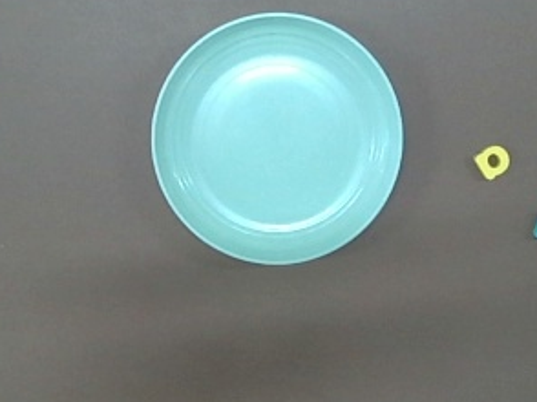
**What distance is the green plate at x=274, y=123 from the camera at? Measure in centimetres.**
Looks like 57.2 centimetres.

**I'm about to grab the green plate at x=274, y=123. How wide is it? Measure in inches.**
7.7 inches, roughly.

